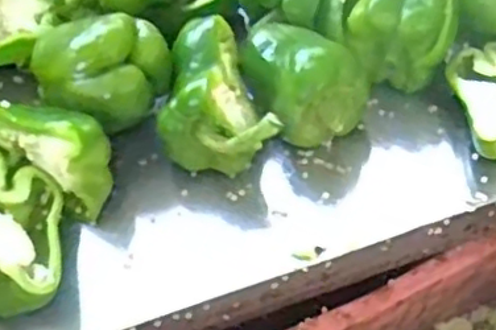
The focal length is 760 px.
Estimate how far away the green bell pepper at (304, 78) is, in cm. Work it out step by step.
Opposite edges: (247, 84), (371, 84)
Real size ≈ 8.4 cm
Size in pixels = 371 − 247 = 124 px
Distance from the camera = focal length × real size / size in pixels = 760 × 8.4 / 124 = 51.5 cm
